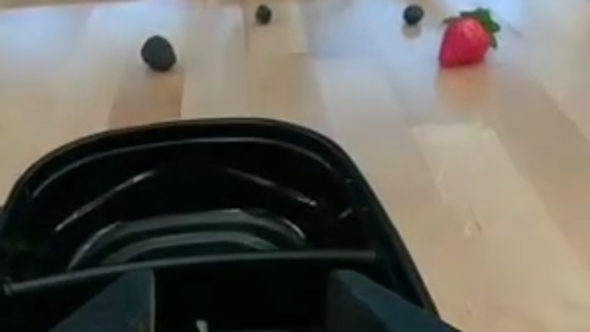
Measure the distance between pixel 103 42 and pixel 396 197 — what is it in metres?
0.296

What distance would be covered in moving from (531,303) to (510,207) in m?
0.067

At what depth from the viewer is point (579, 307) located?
0.923 feet

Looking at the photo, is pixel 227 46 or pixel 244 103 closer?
pixel 244 103

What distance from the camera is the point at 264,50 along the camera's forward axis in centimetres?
49.9

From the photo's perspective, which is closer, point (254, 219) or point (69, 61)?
point (254, 219)

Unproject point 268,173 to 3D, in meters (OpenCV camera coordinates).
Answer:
(-0.014, 0.004, 0.308)

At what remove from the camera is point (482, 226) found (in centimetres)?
32.3

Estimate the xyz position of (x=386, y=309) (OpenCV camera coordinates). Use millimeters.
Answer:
(12, 19, 89)

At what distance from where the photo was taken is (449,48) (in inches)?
18.30

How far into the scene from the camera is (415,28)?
1.736ft

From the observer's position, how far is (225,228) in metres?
0.305

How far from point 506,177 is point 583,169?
0.041m

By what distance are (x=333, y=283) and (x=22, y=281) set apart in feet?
0.543

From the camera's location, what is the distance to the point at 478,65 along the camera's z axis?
47.3 centimetres

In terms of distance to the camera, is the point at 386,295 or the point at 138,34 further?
the point at 138,34

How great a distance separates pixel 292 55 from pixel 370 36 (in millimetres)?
71

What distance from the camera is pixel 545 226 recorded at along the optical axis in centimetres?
32.4

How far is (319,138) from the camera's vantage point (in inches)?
11.46

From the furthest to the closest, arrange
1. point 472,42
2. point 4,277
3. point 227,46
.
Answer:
point 227,46, point 472,42, point 4,277

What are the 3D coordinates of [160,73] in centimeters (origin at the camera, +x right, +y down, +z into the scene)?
(-10.0, -6.8, 46.2)

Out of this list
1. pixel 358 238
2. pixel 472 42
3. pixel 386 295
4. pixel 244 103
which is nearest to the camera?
pixel 386 295

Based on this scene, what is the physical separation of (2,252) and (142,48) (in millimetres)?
303
